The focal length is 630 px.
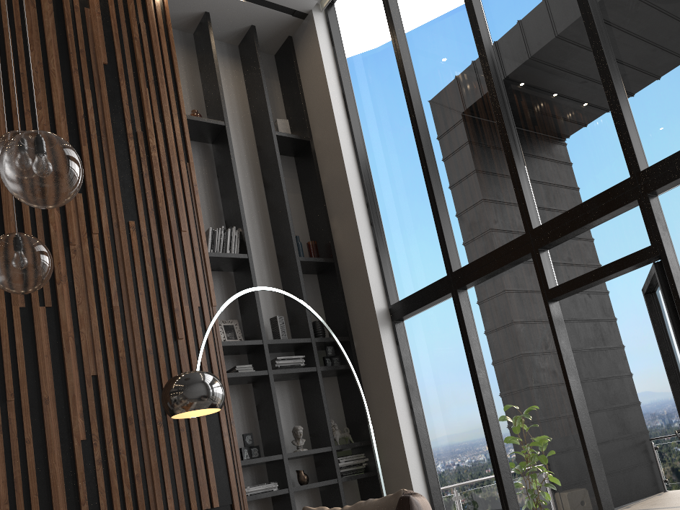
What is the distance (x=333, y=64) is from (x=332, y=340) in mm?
2858

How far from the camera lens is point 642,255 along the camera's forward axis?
398 centimetres

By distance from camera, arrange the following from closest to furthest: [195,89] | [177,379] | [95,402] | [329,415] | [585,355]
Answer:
[177,379] → [95,402] → [329,415] → [195,89] → [585,355]

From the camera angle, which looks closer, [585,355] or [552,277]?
[552,277]

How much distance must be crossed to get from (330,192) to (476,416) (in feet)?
8.95

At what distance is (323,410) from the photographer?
222 inches

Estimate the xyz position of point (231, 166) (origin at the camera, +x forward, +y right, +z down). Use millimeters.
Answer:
(6161, -1016, -810)

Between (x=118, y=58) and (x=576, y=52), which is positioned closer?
(x=576, y=52)

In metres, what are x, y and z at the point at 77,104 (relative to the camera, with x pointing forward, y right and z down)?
(5.29, -2.08, -1.17)

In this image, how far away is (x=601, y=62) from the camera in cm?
434

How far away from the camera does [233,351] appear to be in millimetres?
5605

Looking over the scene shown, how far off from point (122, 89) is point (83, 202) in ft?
3.79

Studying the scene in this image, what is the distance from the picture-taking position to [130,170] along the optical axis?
537cm

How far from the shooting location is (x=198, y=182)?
247 inches

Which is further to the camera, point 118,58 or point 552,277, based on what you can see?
point 118,58

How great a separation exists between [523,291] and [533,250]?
35cm

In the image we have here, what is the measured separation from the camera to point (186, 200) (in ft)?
18.1

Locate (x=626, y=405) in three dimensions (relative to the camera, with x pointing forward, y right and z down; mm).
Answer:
(8523, 4003, 2071)

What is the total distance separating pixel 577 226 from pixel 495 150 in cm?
108

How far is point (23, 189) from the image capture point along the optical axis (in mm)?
1957

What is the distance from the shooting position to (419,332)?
576cm

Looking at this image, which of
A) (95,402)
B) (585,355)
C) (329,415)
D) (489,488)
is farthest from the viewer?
(585,355)

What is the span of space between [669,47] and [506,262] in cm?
170
